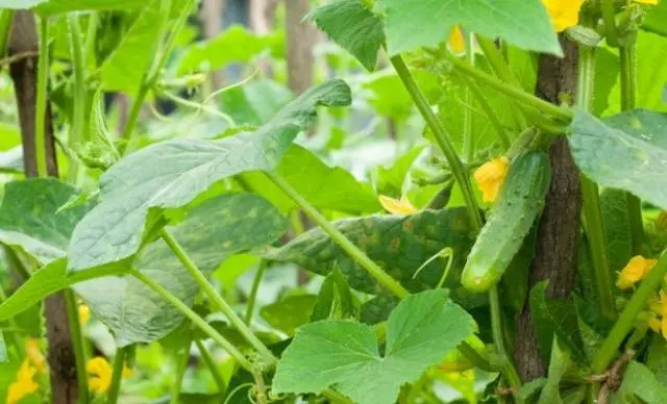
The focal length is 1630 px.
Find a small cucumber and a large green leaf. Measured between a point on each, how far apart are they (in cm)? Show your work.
Small cucumber: at (509, 221), depth ≈ 111.9 cm
Large green leaf: at (184, 178), depth ≈ 108.8 cm
Offset in the image plane ≈ 22.1 cm
Depth offset = 111.9 - 108.8 = 3.1 cm
Straight-line distance = √(offset in the image plane² + depth offset²) = √(22.1² + 3.1²) = 22.3 cm
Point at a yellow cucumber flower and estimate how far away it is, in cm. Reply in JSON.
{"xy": [492, 177], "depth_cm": 115.6}
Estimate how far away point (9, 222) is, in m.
1.397
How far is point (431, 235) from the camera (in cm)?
123.4
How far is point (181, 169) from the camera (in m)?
1.113
